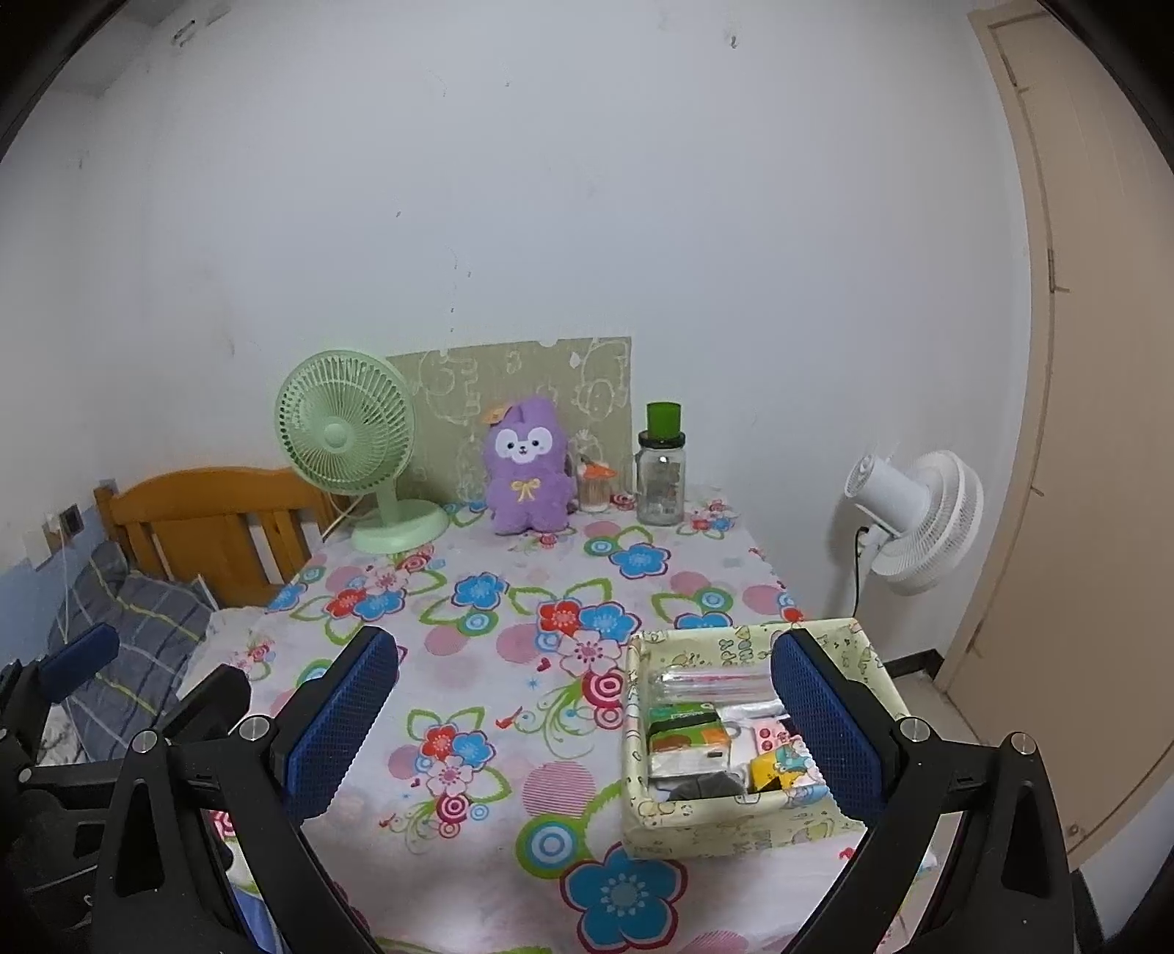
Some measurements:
Input: Can you estimate how wide the purple plush actually is?
Output: approximately 12.8 cm
Input: What would you say the width of the jar is?
Output: approximately 7.5 cm
Input: How long is the jar please?
Output: approximately 19.2 cm
Input: Which of these two is further from the camera: the green fan, the purple plush?
Output: the purple plush
Input: I'd like the distance from the camera to the table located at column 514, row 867.
Output: approximately 24.3 cm
Input: How much distance separates the camera from the filled box?
Output: approximately 20.8 cm
